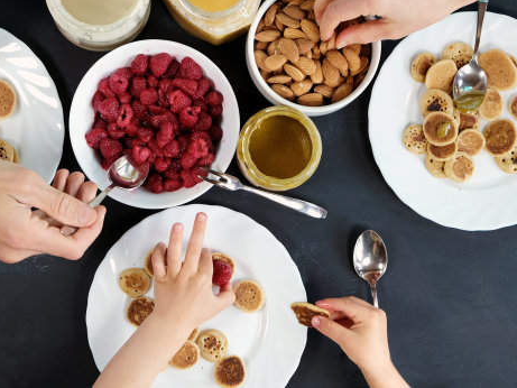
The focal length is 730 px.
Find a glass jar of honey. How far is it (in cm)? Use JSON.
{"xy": [278, 148], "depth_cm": 77.0}
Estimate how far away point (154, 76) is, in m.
0.771
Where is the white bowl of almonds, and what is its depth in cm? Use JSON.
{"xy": [305, 55], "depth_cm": 76.3}
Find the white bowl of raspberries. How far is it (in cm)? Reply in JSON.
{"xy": [155, 121], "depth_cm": 76.2}
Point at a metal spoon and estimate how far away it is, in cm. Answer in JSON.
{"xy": [471, 73], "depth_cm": 80.6}
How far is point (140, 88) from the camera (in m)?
0.768
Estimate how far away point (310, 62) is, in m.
0.759
